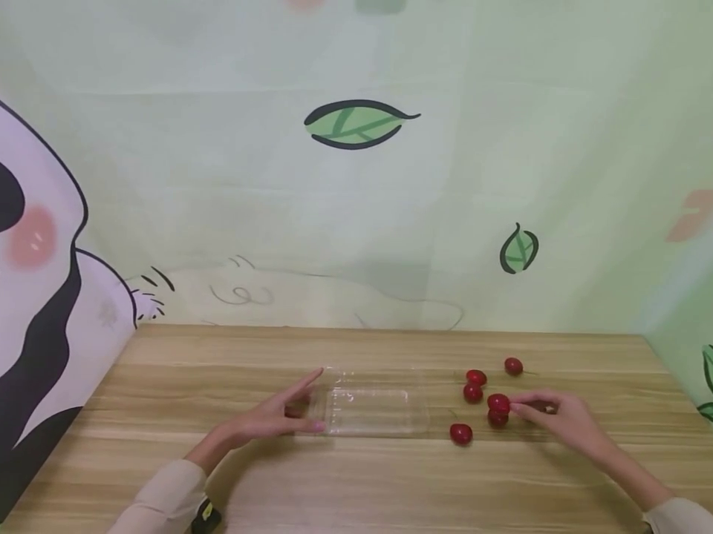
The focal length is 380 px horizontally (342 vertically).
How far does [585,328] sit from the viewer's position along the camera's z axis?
0.733m

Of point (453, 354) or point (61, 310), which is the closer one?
point (61, 310)

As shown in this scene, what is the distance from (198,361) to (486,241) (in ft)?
1.840

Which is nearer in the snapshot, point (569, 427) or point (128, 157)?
point (569, 427)

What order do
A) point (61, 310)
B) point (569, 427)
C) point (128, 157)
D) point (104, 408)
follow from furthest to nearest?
point (104, 408) → point (61, 310) → point (128, 157) → point (569, 427)

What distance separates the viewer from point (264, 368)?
69.8 cm

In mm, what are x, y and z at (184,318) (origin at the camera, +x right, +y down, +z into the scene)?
(-346, 115, 776)

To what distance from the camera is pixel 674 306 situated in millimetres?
650

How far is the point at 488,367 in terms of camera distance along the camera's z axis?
70.4 centimetres

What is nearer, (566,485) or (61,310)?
(566,485)

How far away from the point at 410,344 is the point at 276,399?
0.295 metres

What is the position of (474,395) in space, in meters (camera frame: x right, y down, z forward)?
(0.196, 0.237, 0.634)

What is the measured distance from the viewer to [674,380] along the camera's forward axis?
656mm

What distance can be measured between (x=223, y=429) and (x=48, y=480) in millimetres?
288

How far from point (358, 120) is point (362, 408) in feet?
1.599

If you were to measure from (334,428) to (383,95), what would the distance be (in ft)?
1.755

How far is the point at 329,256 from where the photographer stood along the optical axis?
24.95 inches

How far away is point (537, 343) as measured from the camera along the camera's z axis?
0.742m

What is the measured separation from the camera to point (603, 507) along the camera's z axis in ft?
1.590

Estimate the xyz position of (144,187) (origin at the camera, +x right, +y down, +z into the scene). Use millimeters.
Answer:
(-305, -127, 556)

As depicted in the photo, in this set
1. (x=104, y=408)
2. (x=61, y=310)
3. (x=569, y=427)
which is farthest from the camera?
(x=104, y=408)

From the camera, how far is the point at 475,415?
0.617m

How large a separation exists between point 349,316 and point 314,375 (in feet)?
0.550
